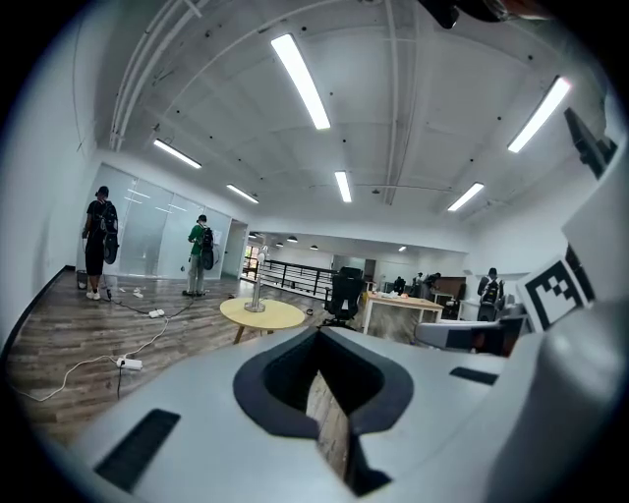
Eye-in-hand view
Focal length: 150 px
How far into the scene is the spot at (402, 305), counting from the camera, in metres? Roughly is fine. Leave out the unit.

2.0

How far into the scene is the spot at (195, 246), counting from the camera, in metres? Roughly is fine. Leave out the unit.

2.8

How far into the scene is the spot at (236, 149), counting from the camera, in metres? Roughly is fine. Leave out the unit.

3.4

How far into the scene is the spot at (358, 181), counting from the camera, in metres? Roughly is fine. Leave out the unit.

4.0

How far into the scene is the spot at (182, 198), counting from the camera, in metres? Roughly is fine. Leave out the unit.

3.4

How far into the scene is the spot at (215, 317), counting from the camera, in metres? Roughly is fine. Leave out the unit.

2.0

